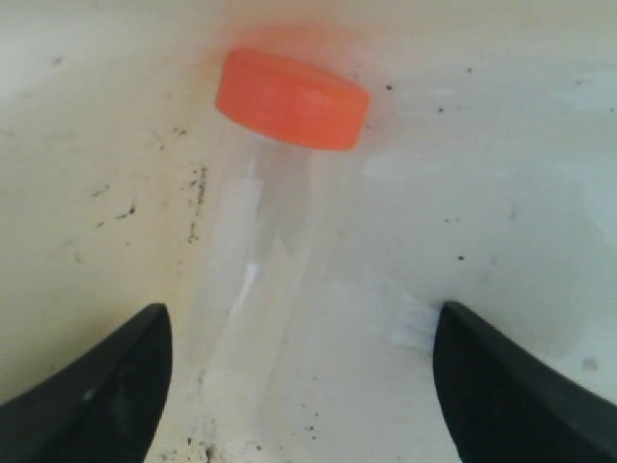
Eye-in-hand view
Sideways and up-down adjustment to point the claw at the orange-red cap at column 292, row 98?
The offset is 0.2 cm left and 5.9 cm up.

